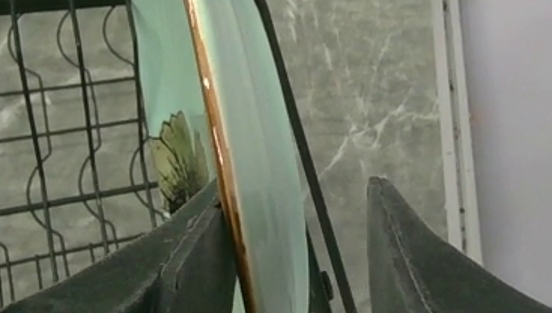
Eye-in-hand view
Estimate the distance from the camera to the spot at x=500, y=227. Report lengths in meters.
0.581 meters

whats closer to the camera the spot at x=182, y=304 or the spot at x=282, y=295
The spot at x=182, y=304

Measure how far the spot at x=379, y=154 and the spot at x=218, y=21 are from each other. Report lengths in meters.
0.459 meters

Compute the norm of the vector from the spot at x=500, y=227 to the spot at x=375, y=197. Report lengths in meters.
0.495 meters

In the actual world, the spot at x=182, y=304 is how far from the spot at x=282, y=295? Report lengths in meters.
0.046 meters

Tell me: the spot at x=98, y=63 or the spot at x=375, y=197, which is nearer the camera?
The spot at x=375, y=197

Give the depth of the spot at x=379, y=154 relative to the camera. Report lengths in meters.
0.577 meters

